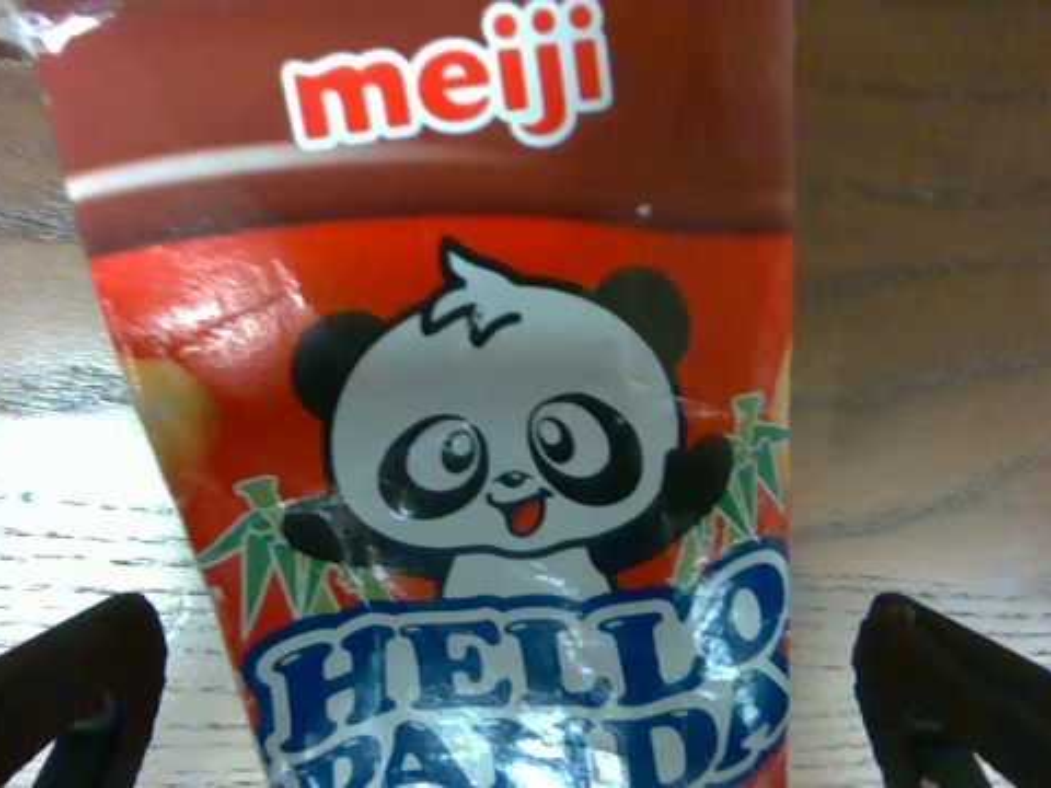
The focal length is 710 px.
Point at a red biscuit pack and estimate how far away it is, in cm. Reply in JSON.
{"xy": [432, 200], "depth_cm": 5.2}
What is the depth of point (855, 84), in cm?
9.8
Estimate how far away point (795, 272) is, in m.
0.10
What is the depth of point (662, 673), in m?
0.07
